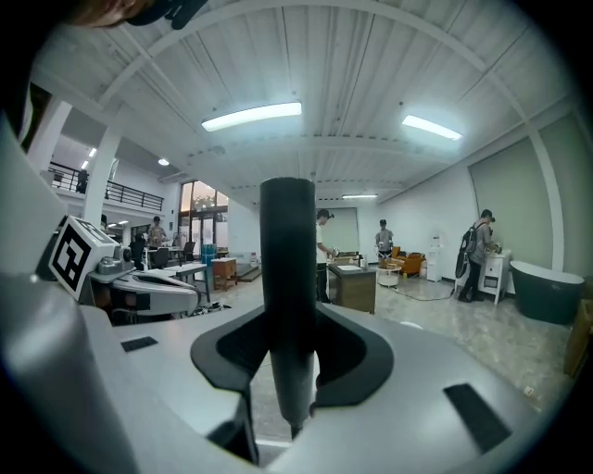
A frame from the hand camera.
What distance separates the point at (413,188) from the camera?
134.2 in
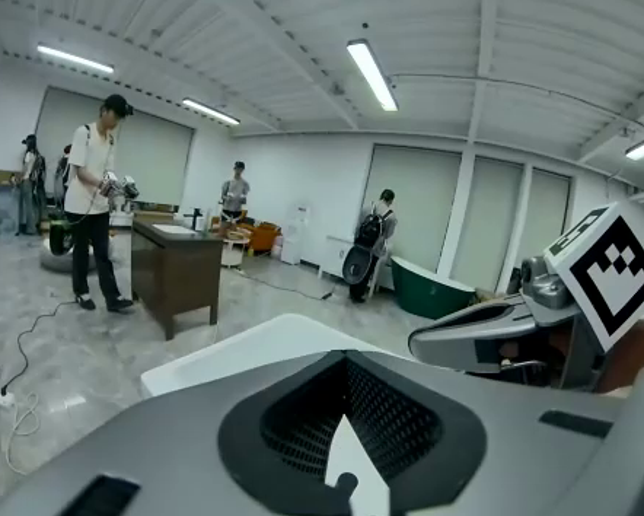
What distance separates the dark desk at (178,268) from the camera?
54.6 in
